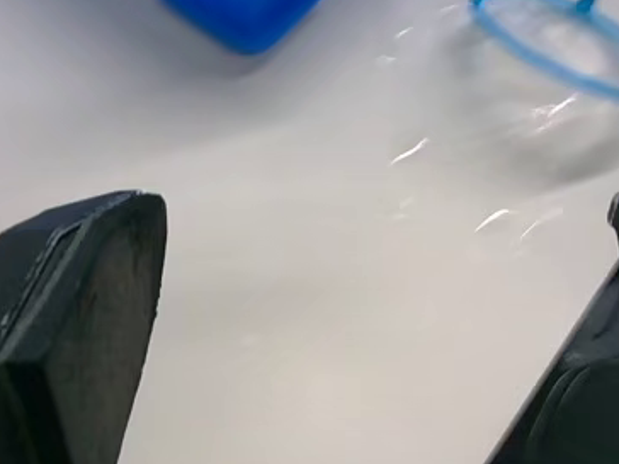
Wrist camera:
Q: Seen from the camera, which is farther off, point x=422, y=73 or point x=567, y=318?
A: point x=422, y=73
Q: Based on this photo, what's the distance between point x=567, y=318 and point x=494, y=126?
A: 7.2 cm
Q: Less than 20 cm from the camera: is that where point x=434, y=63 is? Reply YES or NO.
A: NO
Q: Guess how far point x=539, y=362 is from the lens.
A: 19.9 cm
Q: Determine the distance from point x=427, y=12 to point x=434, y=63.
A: 2.4 cm
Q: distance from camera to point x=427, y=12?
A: 25.6 cm
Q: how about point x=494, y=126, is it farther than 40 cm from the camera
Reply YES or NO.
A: NO
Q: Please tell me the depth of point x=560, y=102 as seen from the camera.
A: 23.8 cm
